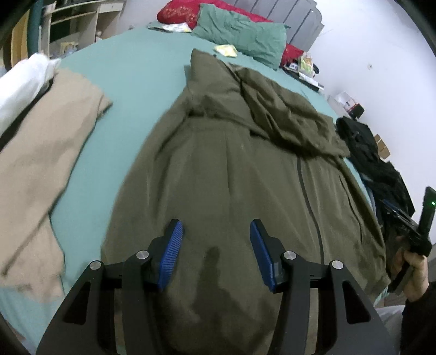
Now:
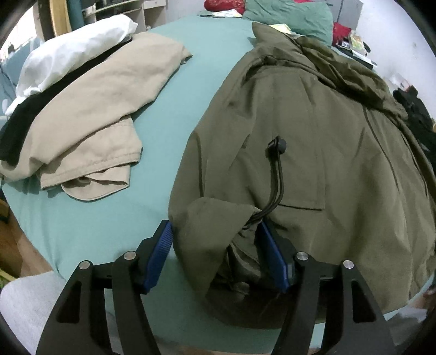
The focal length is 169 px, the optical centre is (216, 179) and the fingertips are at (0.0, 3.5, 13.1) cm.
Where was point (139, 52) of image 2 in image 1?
[49, 121]
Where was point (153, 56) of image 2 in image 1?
[63, 125]
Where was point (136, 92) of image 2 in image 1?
[47, 183]
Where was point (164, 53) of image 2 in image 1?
[77, 116]
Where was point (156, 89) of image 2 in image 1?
[66, 173]
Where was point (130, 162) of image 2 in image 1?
[58, 273]
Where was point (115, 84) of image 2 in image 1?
[26, 180]
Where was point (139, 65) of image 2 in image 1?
[47, 144]
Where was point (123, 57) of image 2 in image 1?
[31, 135]
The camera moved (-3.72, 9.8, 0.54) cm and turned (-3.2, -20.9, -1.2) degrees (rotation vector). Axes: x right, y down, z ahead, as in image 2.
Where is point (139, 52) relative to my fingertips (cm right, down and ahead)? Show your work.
In image 1: (49, 121)
Lens distortion: too large to triangulate
Estimated depth: about 17.4 cm
Right of the camera: about -11.2 cm
Down from the camera: about -18.4 cm
From the fingertips = (right, down, depth) - fingertips = (-11.2, -18.4, 17.4) - (0.0, 3.5, 13.1) = (-11.2, -21.9, 4.3) cm
Is that point where the fingertips would close? no
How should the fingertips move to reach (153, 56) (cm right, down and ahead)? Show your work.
In image 1: (63, 125)
Lens distortion: too large to triangulate
Estimated depth: about 18.6 cm
Right of the camera: about -9.2 cm
Down from the camera: about -17.9 cm
From the fingertips = (right, down, depth) - fingertips = (-9.2, -17.9, 18.6) - (0.0, 3.5, 13.1) = (-9.2, -21.4, 5.5) cm
Is that point where the fingertips would close? no
